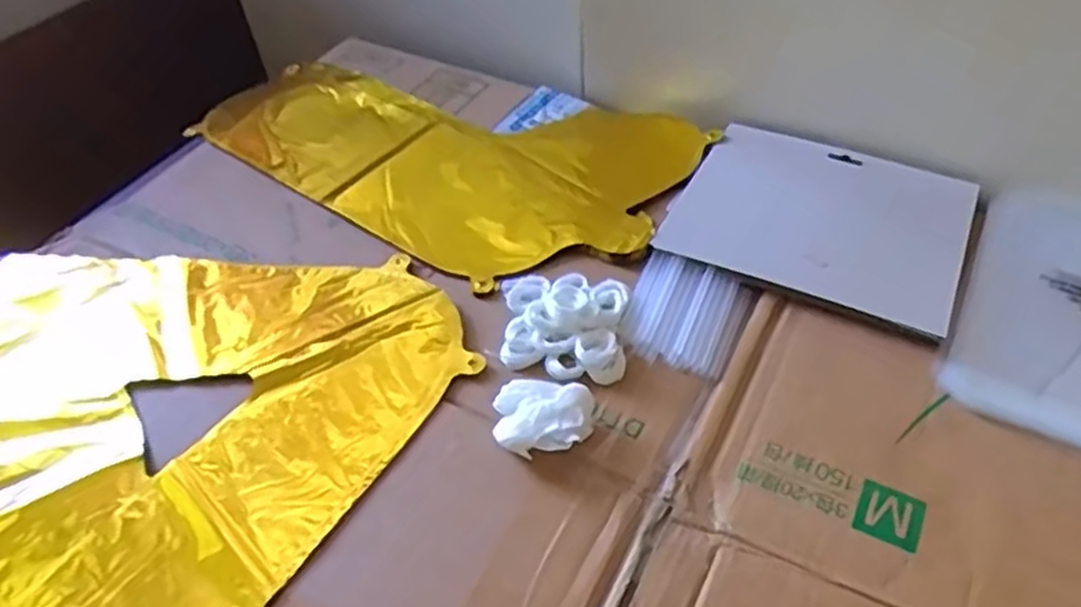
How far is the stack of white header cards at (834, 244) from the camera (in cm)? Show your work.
Edges: (668, 204), (956, 296)
Actual size ≈ 21.3 cm
Apparent size = √((956 − 668)² + (296 − 204)²) = 302 px
Focal length ≈ 780 px
Distance = focal length × actual size ÷ apparent size = 780 × 21.3 ÷ 302 = 55.0 cm
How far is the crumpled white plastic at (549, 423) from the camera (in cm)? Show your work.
Edges: (492, 405), (595, 404)
Actual size ≈ 5.7 cm
Apparent size = √((595 − 492)² + (405 − 404)²) = 103 px
Distance = focal length × actual size ÷ apparent size = 780 × 5.7 ÷ 103 = 43.2 cm
